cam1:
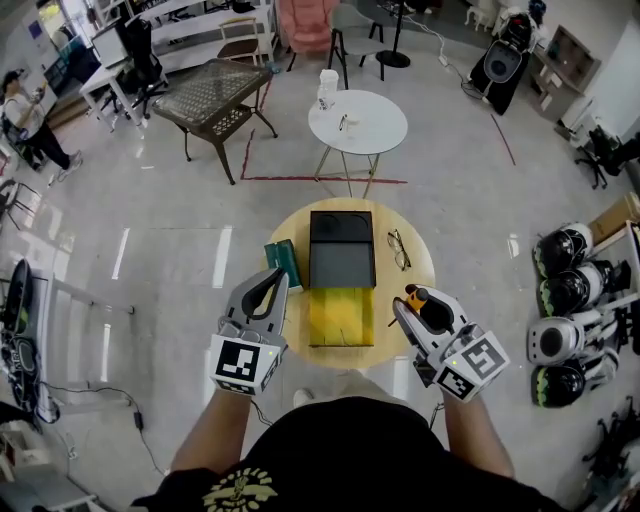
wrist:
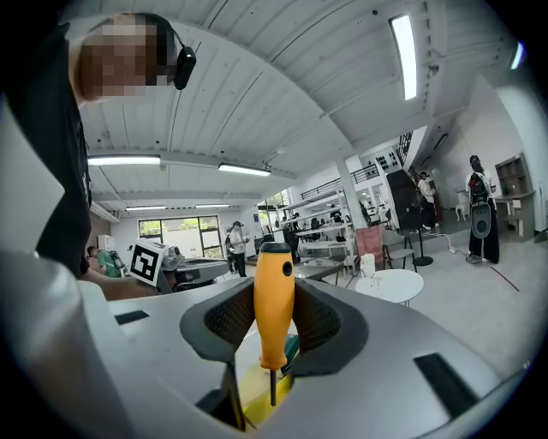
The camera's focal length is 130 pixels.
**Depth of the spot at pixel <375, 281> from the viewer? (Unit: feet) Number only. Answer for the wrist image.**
2.1

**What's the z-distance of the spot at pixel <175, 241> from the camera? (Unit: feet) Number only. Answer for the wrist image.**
14.8

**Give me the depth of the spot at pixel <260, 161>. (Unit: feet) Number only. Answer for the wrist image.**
9.9

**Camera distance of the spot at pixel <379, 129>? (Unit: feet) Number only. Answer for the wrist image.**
6.9

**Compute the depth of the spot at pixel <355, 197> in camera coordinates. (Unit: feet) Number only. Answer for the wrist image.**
9.2

